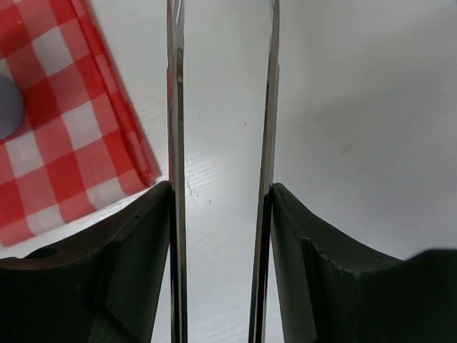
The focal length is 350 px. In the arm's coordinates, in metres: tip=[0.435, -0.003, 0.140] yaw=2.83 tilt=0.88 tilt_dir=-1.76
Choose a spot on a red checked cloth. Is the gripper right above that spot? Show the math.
Red checked cloth: at (14, 14)
Spot straight below the gripper: (250, 171)
Offset right in the picture ~ -0.189 m
Offset up in the picture ~ 0.123 m
Picture right, in the arm's axes = (cos(yaw), sin(yaw)) = (cos(2.83), sin(2.83)) = (-0.952, 0.307)
Picture up, in the arm's axes = (-sin(yaw), cos(yaw)) = (-0.307, -0.952)
Move = offset right * picture right + offset up * picture up = -0.189 * (-0.952, 0.307) + 0.123 * (-0.307, -0.952) = (0.142, -0.175) m
New position = tip + move = (0.435, -0.003) + (0.142, -0.175) = (0.577, -0.178) m
Distance to move = sqrt(0.142**2 + (-0.175)**2) = 0.225 m
Lined up (within 0.02 m)? 0.225 >= 0.02, so no
